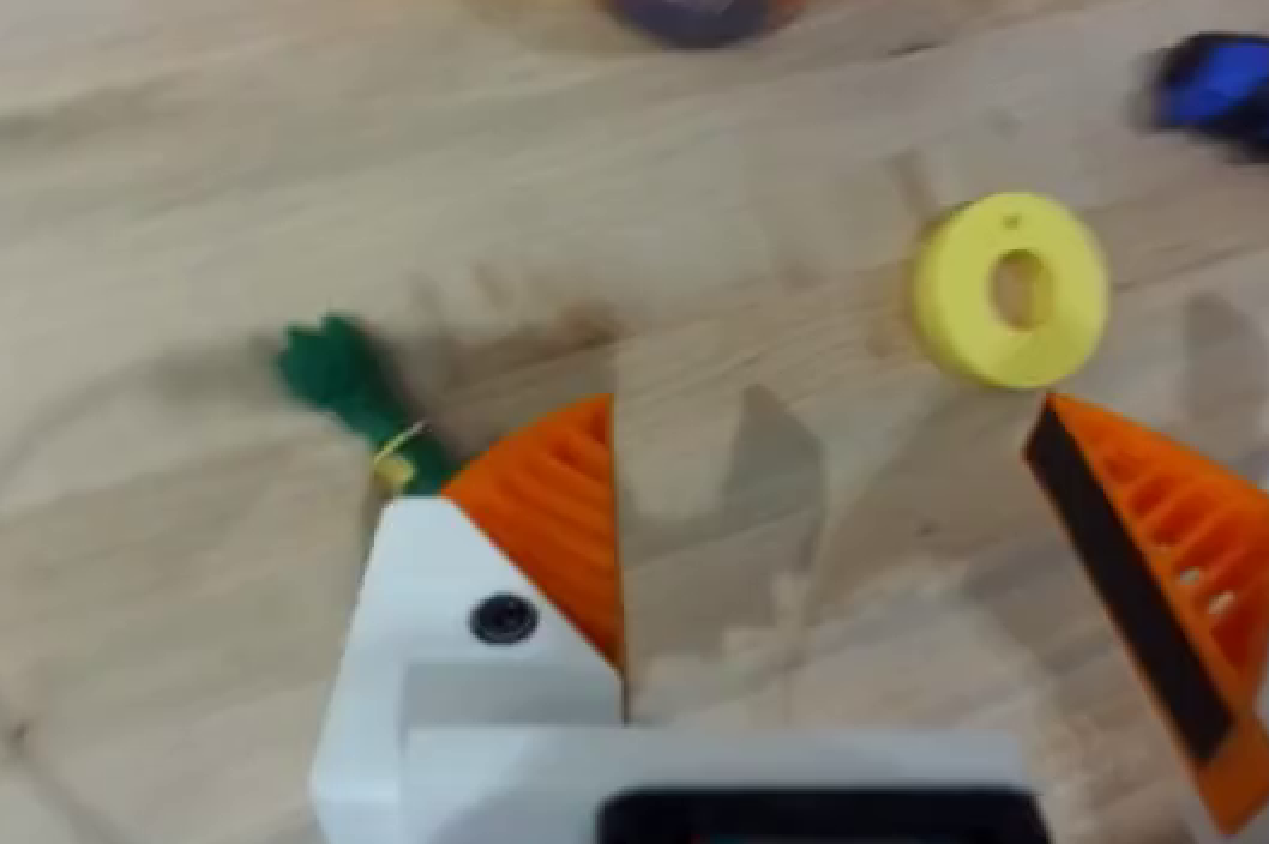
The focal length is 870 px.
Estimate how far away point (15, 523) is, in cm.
30.8
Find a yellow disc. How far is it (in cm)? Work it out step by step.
Location: (1020, 358)
Edge pixels: (1012, 193), (1012, 387)
Apparent size = 387 - 193 = 194 px
Actual size: about 9.0 cm
Depth = focal length * actual size / apparent size = 870 * 9.0 / 194 = 40.4 cm
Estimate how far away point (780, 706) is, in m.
0.37
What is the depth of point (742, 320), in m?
0.39
